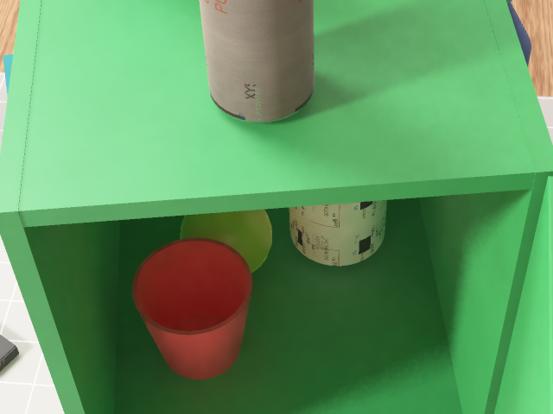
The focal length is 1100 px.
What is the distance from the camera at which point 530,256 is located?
1.844 feet

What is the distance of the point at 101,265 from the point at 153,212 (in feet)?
0.846

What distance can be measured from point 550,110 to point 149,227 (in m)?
0.370

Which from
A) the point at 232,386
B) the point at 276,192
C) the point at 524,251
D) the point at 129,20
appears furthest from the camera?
the point at 232,386

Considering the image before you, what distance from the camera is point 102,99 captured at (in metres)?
0.559

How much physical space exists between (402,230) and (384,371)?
0.131 meters

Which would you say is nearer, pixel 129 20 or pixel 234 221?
pixel 129 20

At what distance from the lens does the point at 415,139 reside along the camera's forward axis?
0.533 m

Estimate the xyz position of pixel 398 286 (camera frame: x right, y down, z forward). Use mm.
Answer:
(93, 61, 836)

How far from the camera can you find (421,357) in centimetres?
79.5

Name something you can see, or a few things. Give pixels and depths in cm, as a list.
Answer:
- cup (193, 302): 81.3 cm

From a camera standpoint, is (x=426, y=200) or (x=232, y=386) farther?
(x=426, y=200)

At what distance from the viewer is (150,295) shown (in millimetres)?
777

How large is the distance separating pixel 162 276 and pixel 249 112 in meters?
0.275

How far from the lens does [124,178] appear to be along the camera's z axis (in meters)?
0.524

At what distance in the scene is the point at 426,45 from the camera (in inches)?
22.73

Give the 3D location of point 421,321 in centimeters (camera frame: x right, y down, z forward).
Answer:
(10.7, 8.5, 81.5)

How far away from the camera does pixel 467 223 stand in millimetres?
696
